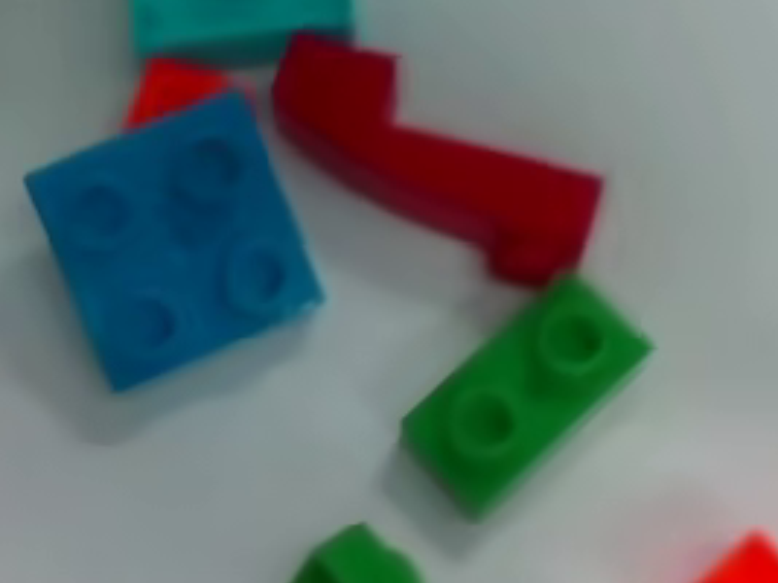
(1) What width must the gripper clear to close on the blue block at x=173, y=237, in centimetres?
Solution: 3 centimetres.
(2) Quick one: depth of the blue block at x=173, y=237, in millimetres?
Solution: 229 millimetres.
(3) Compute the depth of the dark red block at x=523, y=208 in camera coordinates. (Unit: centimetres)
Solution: 23 centimetres.
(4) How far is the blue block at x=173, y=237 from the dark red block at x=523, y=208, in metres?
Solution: 0.05 metres.
